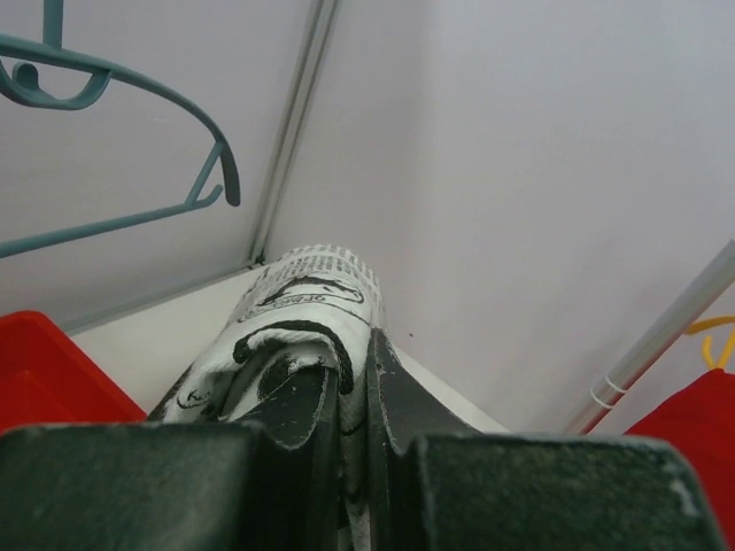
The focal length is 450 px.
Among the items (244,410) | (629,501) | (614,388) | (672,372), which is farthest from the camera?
(672,372)

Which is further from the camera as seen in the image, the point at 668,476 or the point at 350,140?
the point at 350,140

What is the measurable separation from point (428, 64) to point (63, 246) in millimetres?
532

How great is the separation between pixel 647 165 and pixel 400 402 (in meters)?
0.55

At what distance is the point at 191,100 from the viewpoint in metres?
0.58

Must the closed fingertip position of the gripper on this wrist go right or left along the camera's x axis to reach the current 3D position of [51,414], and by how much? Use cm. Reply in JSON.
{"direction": "left", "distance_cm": 32.5}

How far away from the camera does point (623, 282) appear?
56.3cm

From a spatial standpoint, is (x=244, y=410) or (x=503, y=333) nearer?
(x=244, y=410)

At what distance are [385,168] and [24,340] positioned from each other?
509mm

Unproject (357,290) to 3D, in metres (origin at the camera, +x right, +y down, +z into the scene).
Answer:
(-0.003, 0.004, 0.138)

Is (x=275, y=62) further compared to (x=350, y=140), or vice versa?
(x=350, y=140)

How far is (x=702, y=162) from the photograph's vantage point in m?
0.49

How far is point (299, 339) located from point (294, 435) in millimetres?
43

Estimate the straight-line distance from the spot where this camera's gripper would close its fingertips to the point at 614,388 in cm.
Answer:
33.5

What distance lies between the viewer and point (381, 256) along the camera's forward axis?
745 mm

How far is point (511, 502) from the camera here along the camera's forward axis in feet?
0.10

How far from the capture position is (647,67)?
0.49 metres

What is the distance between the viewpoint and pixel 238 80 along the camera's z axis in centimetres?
62.4

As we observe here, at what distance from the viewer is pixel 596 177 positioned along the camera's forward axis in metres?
0.55

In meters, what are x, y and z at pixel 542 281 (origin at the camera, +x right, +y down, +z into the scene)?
(0.241, 0.003, 0.616)

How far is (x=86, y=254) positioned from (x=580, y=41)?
667mm

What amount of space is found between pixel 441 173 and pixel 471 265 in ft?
0.46

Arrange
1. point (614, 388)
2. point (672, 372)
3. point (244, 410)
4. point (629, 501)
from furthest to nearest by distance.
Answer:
point (672, 372) > point (614, 388) > point (244, 410) > point (629, 501)

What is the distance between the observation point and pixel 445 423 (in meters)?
0.08

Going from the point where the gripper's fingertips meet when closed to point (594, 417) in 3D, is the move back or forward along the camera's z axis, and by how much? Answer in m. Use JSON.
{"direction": "forward", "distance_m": 0.258}

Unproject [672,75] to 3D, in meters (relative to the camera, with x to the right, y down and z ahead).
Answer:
(0.328, -0.220, 0.479)

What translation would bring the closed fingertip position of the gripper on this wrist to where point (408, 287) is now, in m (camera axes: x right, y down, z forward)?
(0.070, -0.007, 0.587)
